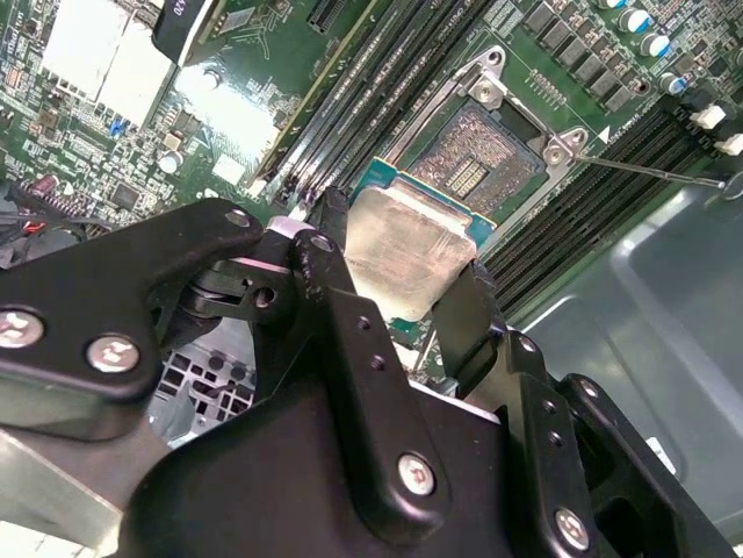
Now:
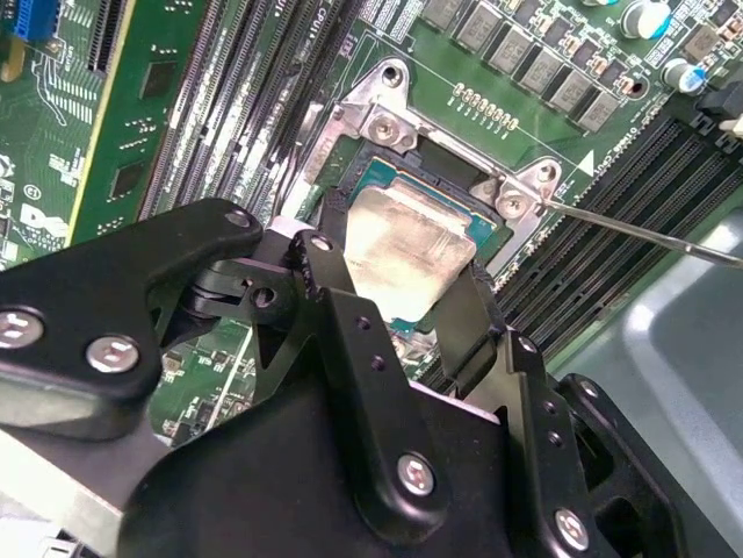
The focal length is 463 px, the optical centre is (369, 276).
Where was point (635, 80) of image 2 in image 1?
[642, 83]
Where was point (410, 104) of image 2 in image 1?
[501, 78]
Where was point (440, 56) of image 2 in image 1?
[526, 50]
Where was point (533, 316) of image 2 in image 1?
[552, 240]
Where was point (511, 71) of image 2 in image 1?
[569, 65]
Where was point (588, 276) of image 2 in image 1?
[593, 213]
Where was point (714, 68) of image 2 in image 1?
[690, 81]
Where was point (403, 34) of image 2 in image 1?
[507, 32]
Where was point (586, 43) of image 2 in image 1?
[616, 55]
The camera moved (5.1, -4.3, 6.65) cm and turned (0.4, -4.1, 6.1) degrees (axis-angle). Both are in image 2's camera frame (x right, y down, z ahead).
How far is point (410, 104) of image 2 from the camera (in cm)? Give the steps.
Match in image 1: (501, 78)
Lens distortion: small
With the camera's turn undone = (501, 78) rotated by (-0.4, 4.1, -6.1) degrees = (515, 63)
Parallax in x = 515 - 410 = 105 px
Pixels from centre = 515 - 369 = 146 px
Depth = (focal length * move right - pixels from centre * move ahead) / parallax = (463 * 5.1 - 146 * 6.65) / 105 = (2361.3 - 970.9) / 105 = 1390.4 / 105 = 13.2 cm
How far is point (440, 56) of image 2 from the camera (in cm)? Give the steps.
Match in image 1: (526, 50)
Lens distortion: small
With the camera's turn undone = (526, 50) rotated by (-0.4, 4.1, -6.1) degrees = (538, 31)
Parallax in x = 538 - 440 = 98 px
Pixels from centre = 538 - 369 = 169 px
Depth = (focal length * move right - pixels from centre * move ahead) / parallax = (463 * 5.1 - 169 * 6.65) / 98 = (2361.3 - 1123.85) / 98 = 1237.45 / 98 = 12.6 cm
